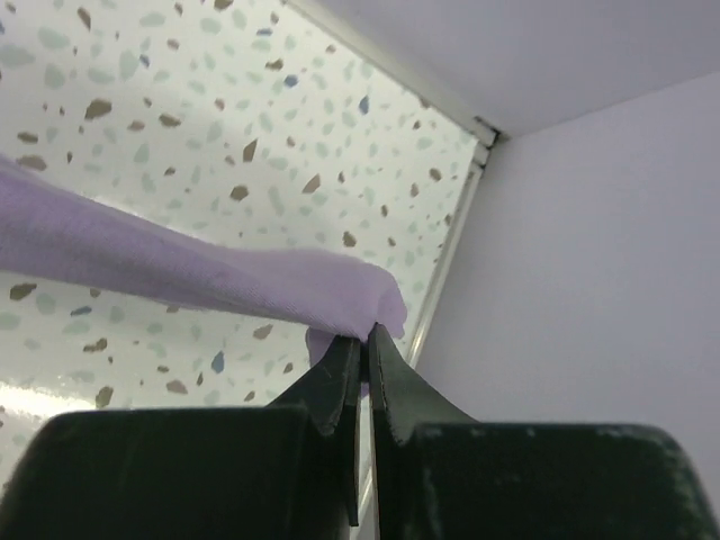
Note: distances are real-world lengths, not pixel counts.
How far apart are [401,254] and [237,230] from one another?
196 millimetres

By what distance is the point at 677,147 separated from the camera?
417mm

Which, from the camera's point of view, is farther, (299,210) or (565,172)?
(565,172)

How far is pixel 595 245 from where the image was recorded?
1.471 ft

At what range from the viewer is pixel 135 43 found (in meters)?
0.40

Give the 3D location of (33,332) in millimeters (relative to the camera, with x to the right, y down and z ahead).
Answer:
(-286, 47, 372)

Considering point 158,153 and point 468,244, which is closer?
point 158,153

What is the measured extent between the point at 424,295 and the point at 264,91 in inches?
11.76

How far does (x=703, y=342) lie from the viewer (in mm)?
337

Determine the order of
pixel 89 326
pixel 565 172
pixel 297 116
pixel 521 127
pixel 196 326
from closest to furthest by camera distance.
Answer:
1. pixel 89 326
2. pixel 196 326
3. pixel 297 116
4. pixel 565 172
5. pixel 521 127

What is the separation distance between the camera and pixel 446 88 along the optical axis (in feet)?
1.85

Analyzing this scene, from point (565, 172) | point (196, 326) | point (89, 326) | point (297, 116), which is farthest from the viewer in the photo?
point (565, 172)

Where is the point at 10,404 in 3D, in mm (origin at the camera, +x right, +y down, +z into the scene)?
(-300, 107, 366)

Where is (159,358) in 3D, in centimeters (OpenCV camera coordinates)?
(-20.0, 7.7, 41.9)

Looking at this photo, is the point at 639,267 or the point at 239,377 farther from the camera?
the point at 239,377

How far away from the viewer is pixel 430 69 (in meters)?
0.54

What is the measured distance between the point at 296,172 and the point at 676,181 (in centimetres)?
37.1

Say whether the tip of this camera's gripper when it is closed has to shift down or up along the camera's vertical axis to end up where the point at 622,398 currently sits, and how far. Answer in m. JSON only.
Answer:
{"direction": "down", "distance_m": 0.085}

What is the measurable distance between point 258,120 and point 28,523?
0.47 meters

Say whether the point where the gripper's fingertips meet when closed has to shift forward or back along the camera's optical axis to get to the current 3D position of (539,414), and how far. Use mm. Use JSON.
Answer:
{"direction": "back", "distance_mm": 116}

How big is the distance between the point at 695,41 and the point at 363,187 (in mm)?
340

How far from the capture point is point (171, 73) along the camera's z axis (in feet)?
1.37

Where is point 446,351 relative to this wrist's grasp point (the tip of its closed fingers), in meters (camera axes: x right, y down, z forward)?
(0.099, 0.077, 0.414)

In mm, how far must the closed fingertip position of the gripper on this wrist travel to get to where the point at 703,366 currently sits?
317

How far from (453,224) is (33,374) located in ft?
1.60

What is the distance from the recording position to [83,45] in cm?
38.5

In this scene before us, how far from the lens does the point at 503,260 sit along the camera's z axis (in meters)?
0.55
